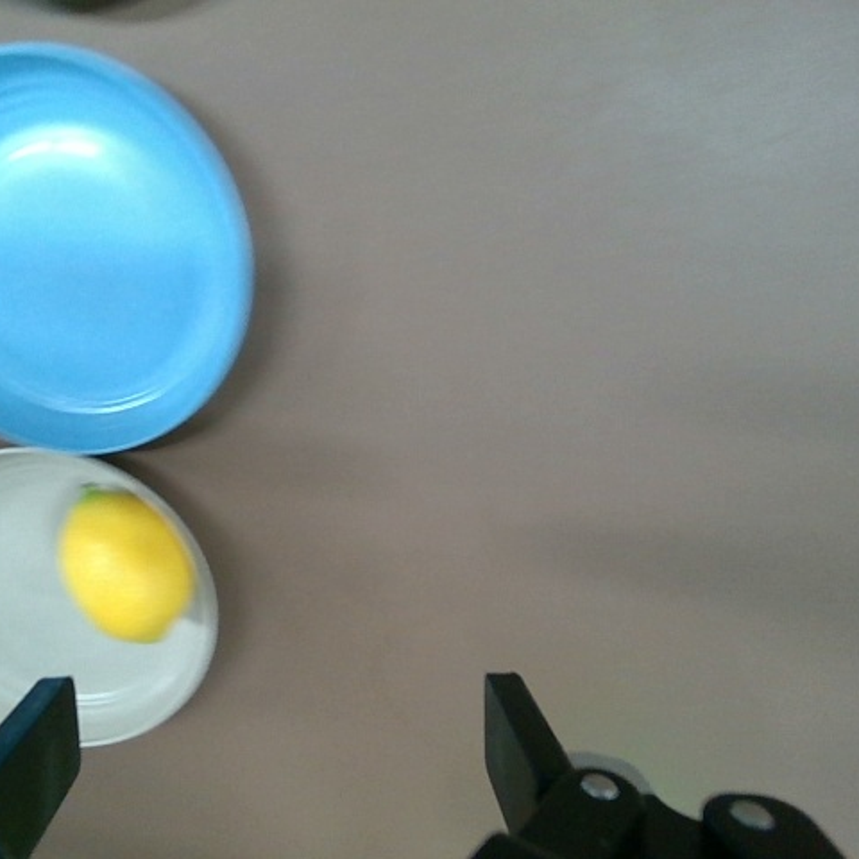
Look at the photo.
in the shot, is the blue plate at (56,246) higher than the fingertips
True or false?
true

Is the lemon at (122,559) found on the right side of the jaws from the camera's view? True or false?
false

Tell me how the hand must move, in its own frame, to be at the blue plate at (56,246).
left 128 mm / up 133 mm / forward 211 mm

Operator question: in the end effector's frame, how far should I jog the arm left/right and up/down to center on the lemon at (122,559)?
left 98 mm / down 33 mm

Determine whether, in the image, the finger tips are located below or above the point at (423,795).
above

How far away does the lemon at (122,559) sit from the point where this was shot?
373 mm

